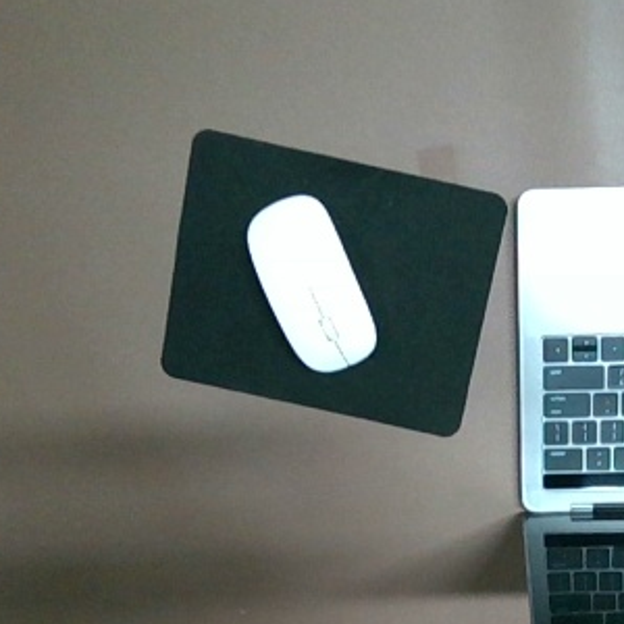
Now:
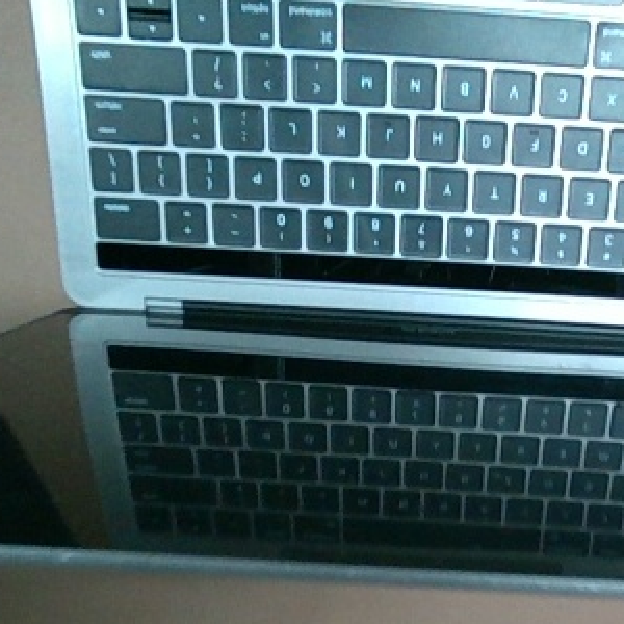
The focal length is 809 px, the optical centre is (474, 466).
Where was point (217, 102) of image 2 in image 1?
[620, 392]
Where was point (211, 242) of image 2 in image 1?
[612, 468]
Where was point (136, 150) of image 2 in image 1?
[571, 421]
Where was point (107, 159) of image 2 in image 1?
[554, 427]
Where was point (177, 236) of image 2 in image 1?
[592, 466]
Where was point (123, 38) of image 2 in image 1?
[569, 362]
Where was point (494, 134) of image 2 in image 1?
out of view
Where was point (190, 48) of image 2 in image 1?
[607, 365]
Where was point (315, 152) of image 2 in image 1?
out of view
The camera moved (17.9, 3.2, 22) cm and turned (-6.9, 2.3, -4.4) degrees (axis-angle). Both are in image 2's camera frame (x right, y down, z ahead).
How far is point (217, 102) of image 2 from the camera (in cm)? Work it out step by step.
Same point in image 1: (620, 392)
Lens distortion: small
With the camera's turn undone = (620, 392) rotated by (6.9, -2.3, 4.4) degrees = (598, 303)
Disparity in x = 598 - 217 = 381 px
Pixels from centre = 598 - 474 = 124 px
Depth = (focal length · move right - pixels from centre · move ahead) / disparity = (809 · 17.9 - 124 · 22) / 381 = (14481.1 - 2728) / 381 = 11753.1 / 381 = 30.8 cm
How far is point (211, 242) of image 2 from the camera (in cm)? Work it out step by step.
Same point in image 1: (612, 468)
Lens distortion: small
With the camera's turn undone = (612, 468) rotated by (6.9, -2.3, 4.4) degrees = (583, 380)
Disparity in x = 583 - 211 = 372 px
Pixels from centre = 583 - 474 = 109 px
Depth = (focal length · move right - pixels from centre · move ahead) / disparity = (809 · 17.9 - 109 · 22) / 372 = (14481.1 - 2398) / 372 = 12083.1 / 372 = 32.5 cm
